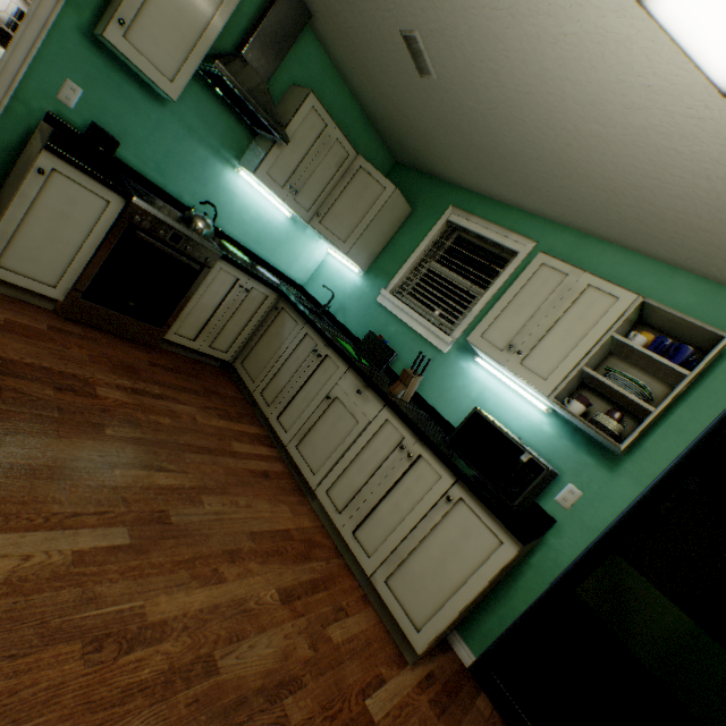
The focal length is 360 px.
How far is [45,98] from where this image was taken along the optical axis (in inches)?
80.9

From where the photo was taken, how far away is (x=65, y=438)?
5.06ft

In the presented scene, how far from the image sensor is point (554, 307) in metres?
2.07

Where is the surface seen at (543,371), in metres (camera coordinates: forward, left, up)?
(2.01, -1.00, -0.05)

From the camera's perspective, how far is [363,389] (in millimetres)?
2326

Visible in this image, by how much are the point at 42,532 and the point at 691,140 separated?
2720 millimetres

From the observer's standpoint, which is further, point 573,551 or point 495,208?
point 495,208

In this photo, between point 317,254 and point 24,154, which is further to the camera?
point 317,254

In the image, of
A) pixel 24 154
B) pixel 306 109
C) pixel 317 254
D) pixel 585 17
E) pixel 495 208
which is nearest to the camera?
pixel 585 17

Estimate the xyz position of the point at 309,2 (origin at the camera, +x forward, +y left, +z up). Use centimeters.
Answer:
(234, 35, 232)

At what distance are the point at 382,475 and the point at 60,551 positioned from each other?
1416mm

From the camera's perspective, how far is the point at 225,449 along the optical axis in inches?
88.2

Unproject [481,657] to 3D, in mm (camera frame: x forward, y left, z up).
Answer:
(2027, -662, -1644)

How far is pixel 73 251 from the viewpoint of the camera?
2.08m

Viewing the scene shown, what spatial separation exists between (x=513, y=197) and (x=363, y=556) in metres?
2.61

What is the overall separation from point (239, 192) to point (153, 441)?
81.8 inches

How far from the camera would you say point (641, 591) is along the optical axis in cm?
1018

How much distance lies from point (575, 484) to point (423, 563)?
0.97 m

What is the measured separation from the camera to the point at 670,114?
1367mm

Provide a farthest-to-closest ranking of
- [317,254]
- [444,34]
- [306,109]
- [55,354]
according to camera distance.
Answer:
[317,254] > [306,109] > [55,354] > [444,34]

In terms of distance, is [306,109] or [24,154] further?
[306,109]

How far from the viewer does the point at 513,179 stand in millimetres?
2457

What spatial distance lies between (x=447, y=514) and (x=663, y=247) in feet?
6.18
